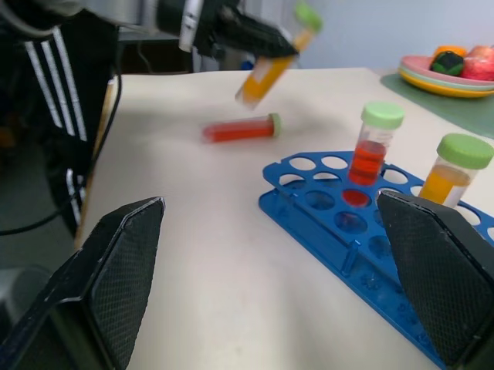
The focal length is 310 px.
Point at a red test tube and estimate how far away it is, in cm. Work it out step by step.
Position in the image: (241, 129)
Opposite edges: (203, 136), (279, 124)
Span in pixels = sqrt((279 - 203)^2 + (136 - 124)^2) = 77 px
Actual span: about 10.6 cm
Distance = focal length * actual span / span in pixels = 310 * 10.6 / 77 = 42.7 cm
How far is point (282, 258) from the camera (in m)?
0.267
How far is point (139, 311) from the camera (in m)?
0.075
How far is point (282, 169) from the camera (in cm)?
30.2
